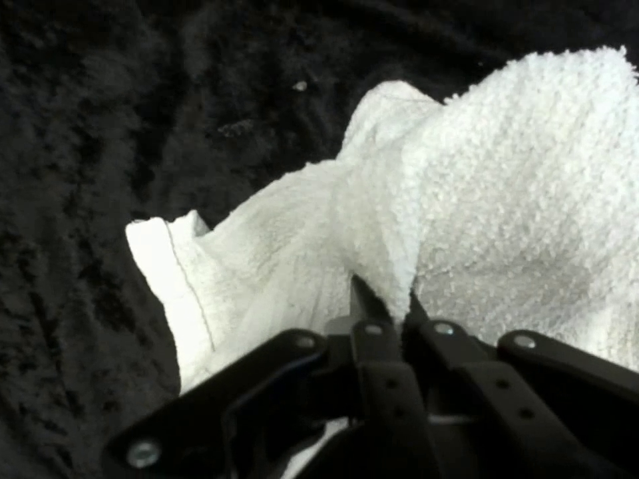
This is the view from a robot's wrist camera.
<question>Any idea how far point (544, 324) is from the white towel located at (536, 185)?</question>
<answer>4.3 centimeters</answer>
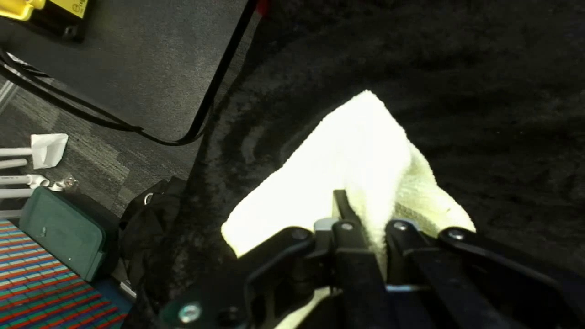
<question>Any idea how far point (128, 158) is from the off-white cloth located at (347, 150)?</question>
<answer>138.2 centimeters</answer>
